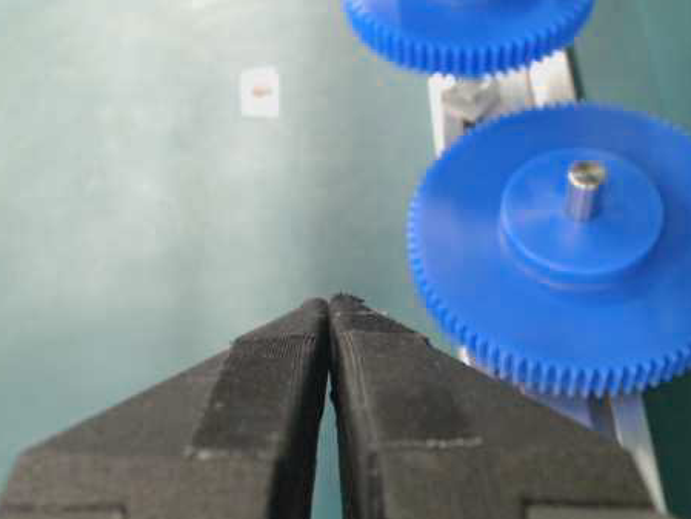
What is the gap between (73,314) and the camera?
412 mm

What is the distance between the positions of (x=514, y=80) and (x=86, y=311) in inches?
8.22

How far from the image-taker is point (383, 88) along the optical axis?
1.535ft

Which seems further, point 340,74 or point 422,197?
point 340,74

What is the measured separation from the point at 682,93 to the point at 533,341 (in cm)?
18.2

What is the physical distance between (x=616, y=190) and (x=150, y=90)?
0.779ft

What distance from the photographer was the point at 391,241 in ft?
1.370

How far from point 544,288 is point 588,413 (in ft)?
0.179

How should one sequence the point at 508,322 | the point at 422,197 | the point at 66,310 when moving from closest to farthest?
1. the point at 508,322
2. the point at 422,197
3. the point at 66,310

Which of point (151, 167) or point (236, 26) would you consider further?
point (236, 26)

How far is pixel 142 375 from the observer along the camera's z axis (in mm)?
392

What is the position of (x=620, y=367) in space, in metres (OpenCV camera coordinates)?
(0.088, 0.034, 0.318)

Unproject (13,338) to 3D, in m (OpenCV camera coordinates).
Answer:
(-0.136, 0.032, 0.408)

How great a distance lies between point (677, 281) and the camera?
334 millimetres

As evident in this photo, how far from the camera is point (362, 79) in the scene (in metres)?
0.473

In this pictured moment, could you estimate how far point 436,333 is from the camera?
15.42 inches

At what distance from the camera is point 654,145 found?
0.370m

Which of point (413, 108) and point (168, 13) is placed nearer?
point (413, 108)

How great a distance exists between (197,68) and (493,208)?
0.631 ft

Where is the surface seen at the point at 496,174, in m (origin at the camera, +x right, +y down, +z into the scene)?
(0.055, -0.031, 0.368)

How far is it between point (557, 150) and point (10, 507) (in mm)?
320

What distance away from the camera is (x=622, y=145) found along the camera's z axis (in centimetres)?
37.1

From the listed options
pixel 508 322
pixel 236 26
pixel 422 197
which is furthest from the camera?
pixel 236 26
